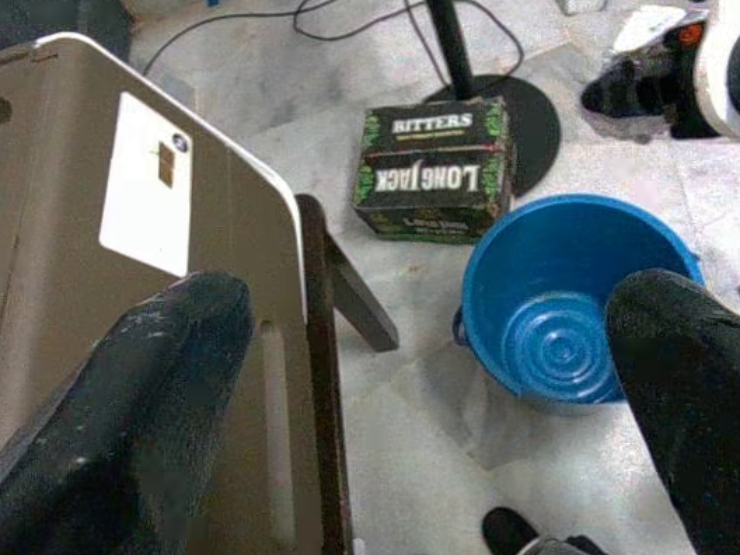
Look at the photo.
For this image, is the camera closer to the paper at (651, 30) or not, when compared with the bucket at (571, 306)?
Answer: Yes
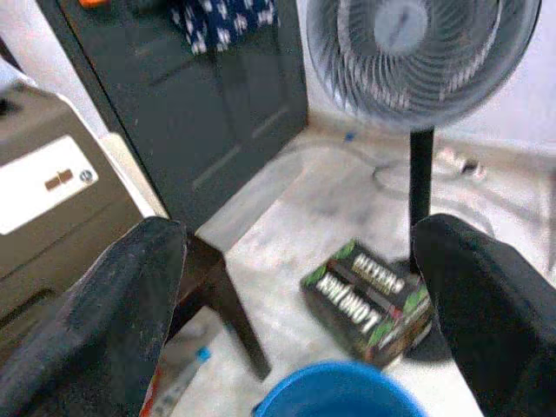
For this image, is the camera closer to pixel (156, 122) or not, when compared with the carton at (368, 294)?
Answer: No
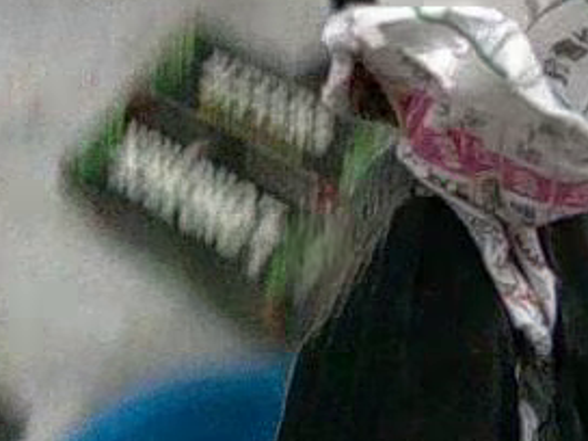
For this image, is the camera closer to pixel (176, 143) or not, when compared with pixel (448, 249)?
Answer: No
